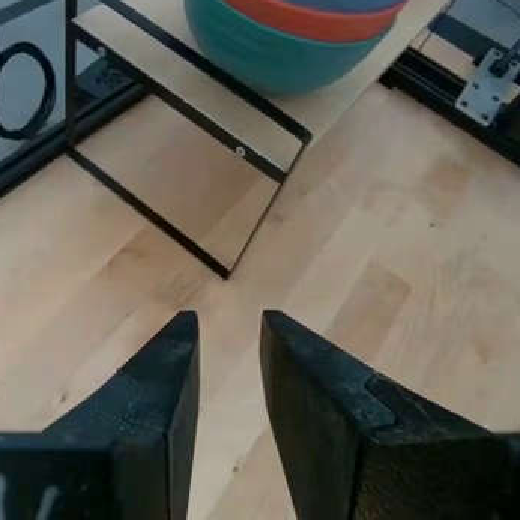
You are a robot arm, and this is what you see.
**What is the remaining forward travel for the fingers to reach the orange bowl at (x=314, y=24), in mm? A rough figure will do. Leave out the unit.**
208

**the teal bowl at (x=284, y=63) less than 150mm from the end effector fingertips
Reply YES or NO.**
NO.

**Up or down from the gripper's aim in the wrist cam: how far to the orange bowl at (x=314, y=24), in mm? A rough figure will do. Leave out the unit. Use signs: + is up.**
+84

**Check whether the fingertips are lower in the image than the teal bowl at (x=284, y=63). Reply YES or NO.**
YES.

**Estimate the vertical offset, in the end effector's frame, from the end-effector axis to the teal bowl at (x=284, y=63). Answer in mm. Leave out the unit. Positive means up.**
+64

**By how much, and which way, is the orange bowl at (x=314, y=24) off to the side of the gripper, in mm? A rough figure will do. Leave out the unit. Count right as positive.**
+60

